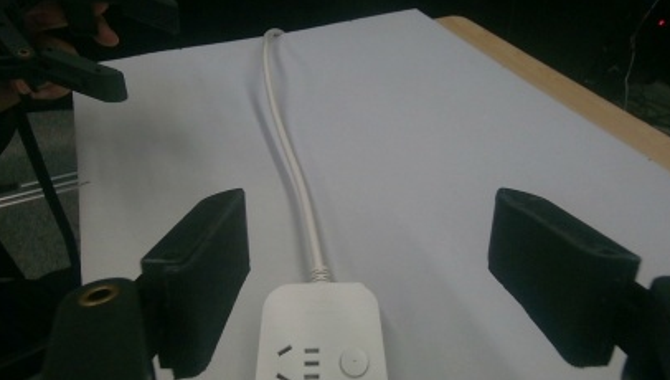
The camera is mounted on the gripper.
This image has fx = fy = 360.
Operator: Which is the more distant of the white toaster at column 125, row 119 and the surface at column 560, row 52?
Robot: Can't see any white toaster.
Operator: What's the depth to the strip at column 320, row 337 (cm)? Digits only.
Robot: 19.6
